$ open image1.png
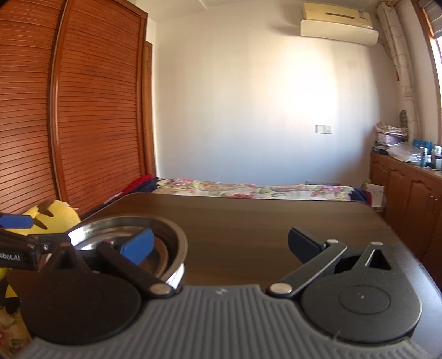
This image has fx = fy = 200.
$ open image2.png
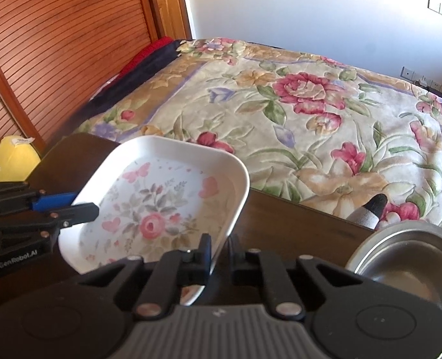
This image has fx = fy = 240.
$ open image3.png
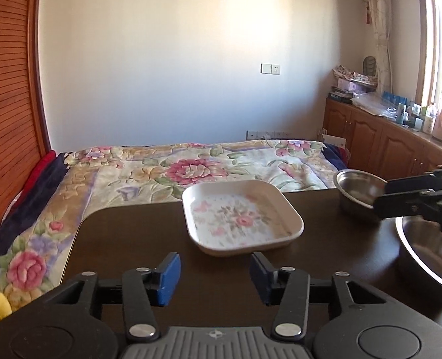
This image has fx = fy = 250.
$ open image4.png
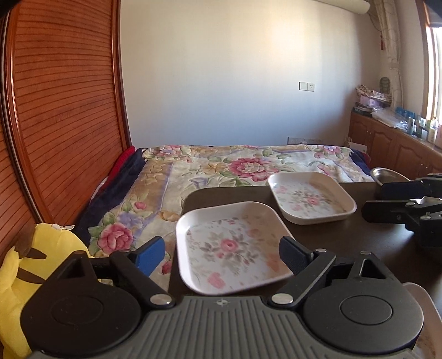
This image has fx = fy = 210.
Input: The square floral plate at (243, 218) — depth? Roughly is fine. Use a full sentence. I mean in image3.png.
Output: Relative to the camera, the square floral plate at (243, 218) sits at a depth of 33cm.
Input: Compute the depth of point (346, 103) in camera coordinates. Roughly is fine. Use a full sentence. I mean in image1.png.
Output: The camera sees point (346, 103) at a depth of 173cm.
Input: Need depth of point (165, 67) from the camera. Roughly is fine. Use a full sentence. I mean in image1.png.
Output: From where the picture was taken, point (165, 67) is about 212cm away.
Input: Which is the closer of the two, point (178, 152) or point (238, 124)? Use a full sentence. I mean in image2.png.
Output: Comparing how far point (178, 152) and point (238, 124) are from the camera, the nearer is point (178, 152).
